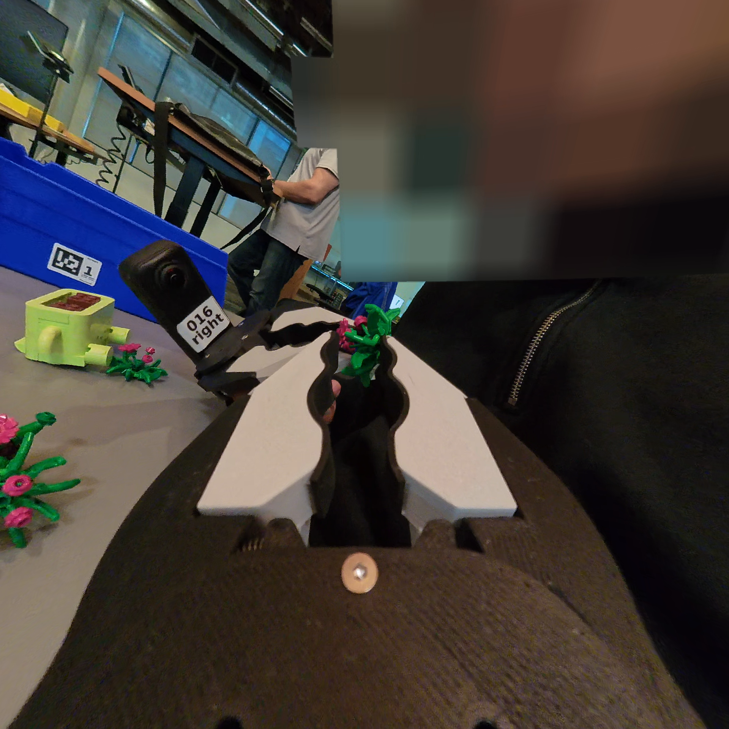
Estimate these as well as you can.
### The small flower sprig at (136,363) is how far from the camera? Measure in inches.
10.3 inches.

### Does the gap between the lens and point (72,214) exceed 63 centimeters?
No.

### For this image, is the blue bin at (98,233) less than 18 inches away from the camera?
Yes.

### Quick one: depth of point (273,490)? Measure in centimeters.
6.7 centimeters.

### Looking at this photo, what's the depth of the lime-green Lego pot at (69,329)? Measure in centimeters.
21.9 centimeters.

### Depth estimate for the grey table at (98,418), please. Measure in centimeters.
20.5 centimeters.

